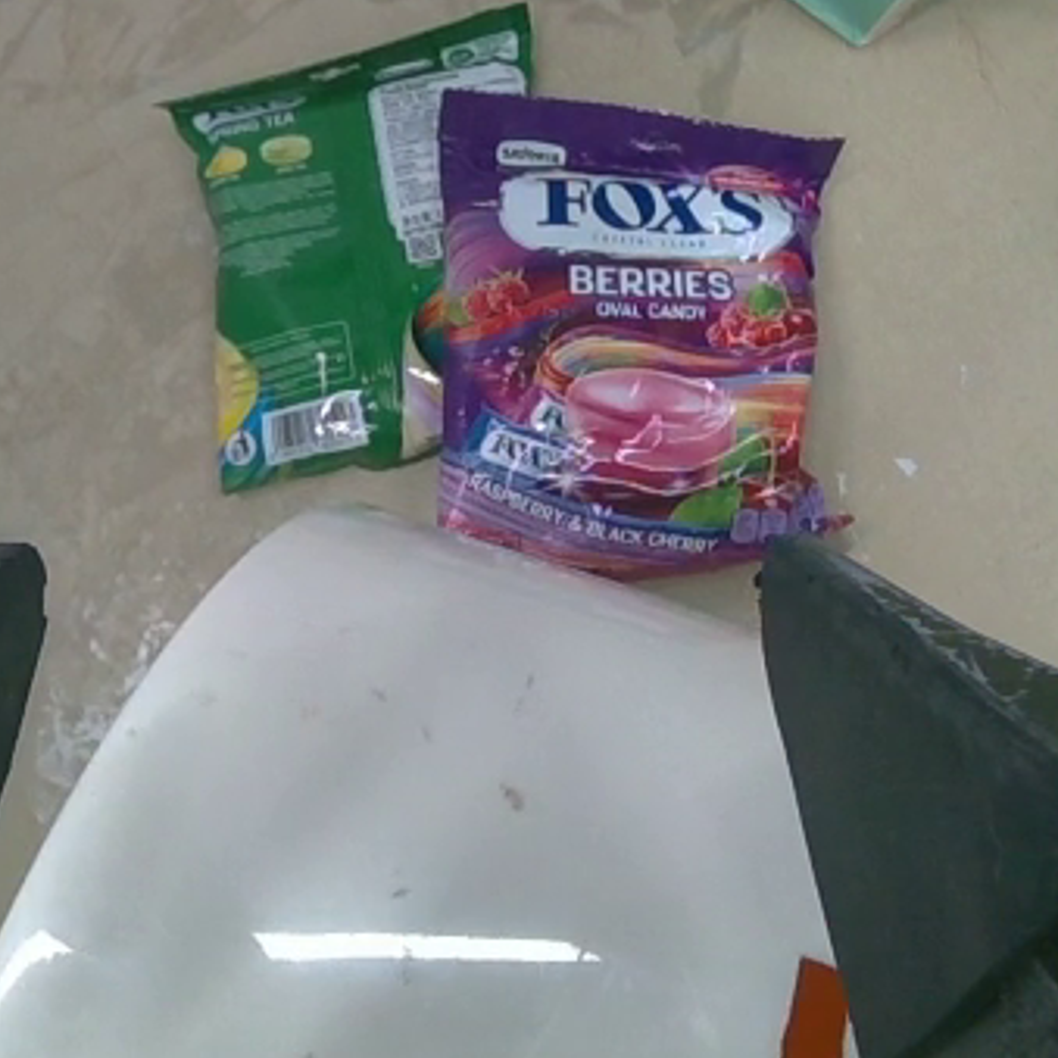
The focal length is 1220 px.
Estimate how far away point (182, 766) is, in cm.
17.9
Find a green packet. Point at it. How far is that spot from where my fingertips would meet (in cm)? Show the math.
Where the fingertips would meet: at (397, 568), depth ≈ 14.8 cm
Green packet: at (319, 157), depth ≈ 43.6 cm
Ahead = object depth − fingertip depth = 43.6 − 14.8 = 28.8 cm
Right of the fingertips ≈ -4.4 cm
Down from the fingertips ≈ -9.9 cm
Straight-line distance = √(ahead² + right² + down²) = √(28.8² + (-4.4)² + (-9.9)²) = 30.8 cm
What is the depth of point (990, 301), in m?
0.41
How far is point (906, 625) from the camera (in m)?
0.11
